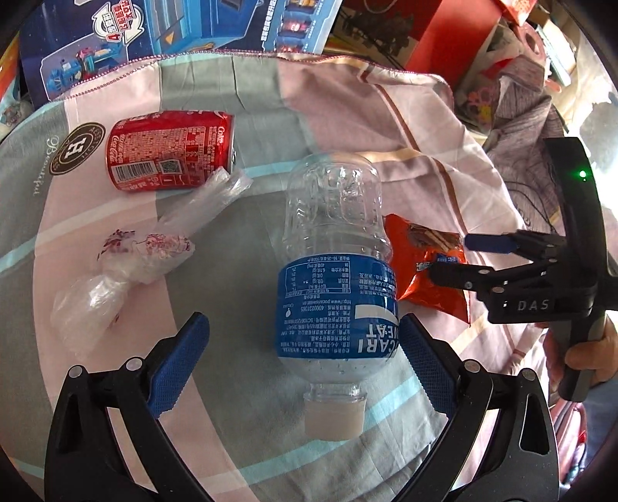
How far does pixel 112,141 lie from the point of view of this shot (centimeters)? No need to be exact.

11 centimeters

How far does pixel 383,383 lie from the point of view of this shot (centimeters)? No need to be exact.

14 centimeters

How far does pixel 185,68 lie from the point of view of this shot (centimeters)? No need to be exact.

19 centimeters

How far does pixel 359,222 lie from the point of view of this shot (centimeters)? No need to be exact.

12 centimeters

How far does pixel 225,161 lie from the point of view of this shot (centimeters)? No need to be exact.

14 centimeters

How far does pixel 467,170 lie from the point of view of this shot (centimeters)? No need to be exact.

25 centimeters

